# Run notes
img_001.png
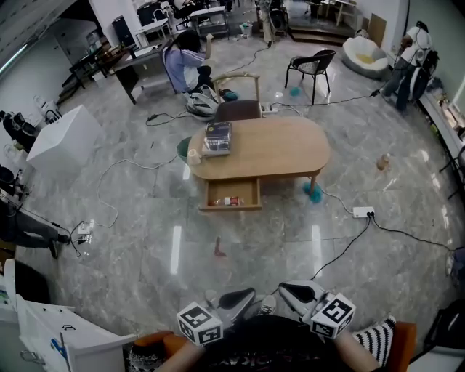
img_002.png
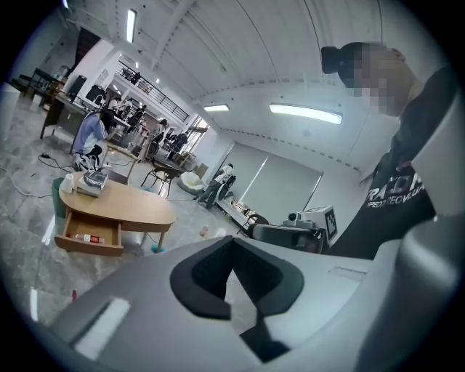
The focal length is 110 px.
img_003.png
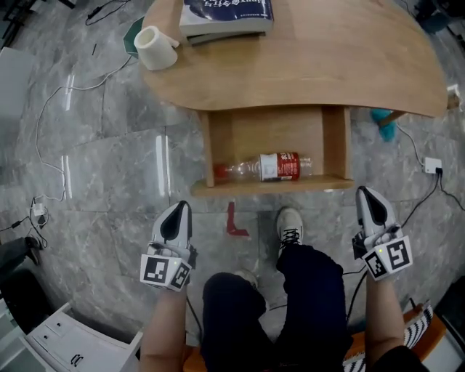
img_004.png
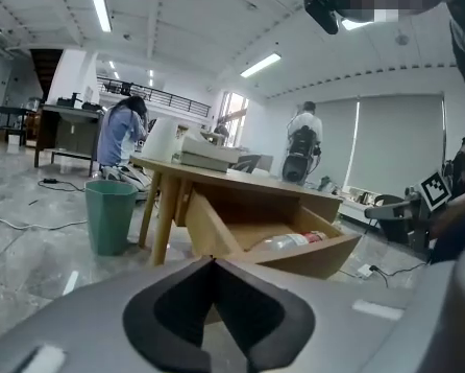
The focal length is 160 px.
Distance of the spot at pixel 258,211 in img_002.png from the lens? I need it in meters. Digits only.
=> 3.29
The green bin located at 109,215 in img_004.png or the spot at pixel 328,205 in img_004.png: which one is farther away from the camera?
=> spot at pixel 328,205 in img_004.png
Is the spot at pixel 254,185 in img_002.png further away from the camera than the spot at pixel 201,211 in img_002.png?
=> yes
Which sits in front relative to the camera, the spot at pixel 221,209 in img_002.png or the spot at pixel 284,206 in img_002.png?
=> spot at pixel 284,206 in img_002.png
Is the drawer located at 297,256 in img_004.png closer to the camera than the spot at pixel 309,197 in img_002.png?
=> yes
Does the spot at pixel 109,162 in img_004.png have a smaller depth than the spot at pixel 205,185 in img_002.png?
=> yes
